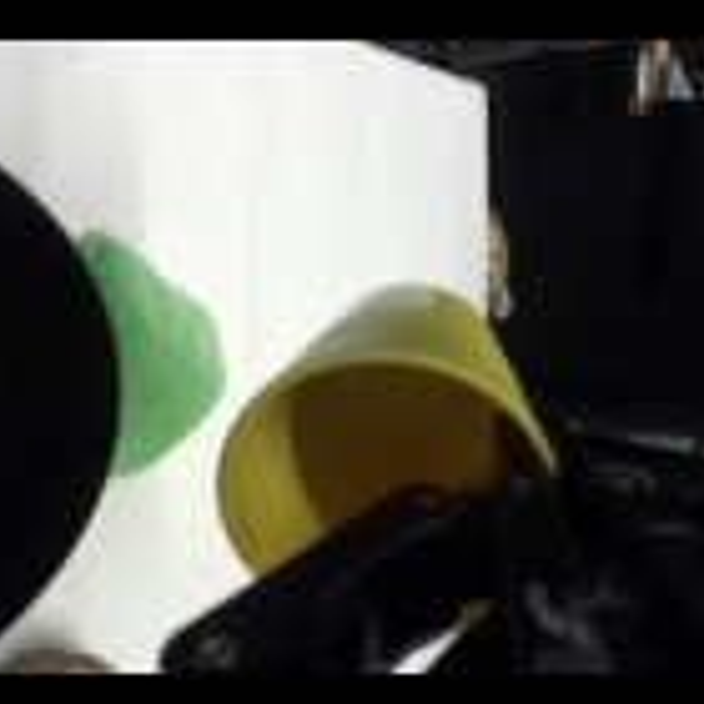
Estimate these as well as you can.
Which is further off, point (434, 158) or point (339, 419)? point (434, 158)
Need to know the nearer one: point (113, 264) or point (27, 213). point (27, 213)
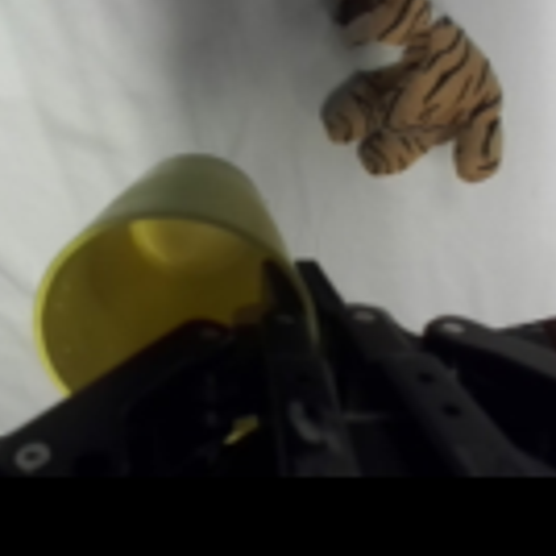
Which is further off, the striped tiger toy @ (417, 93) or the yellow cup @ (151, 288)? the striped tiger toy
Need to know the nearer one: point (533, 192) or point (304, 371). point (304, 371)
